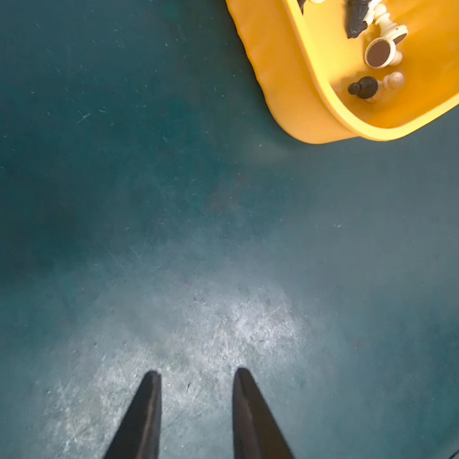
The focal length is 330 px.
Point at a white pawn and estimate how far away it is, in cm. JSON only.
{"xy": [394, 31], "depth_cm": 25.1}
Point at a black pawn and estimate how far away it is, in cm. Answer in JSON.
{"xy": [365, 87], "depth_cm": 24.5}
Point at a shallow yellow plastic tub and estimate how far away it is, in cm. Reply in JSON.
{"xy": [308, 63], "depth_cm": 16.6}
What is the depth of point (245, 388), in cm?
8.4
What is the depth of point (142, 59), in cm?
19.9
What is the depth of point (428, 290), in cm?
27.4
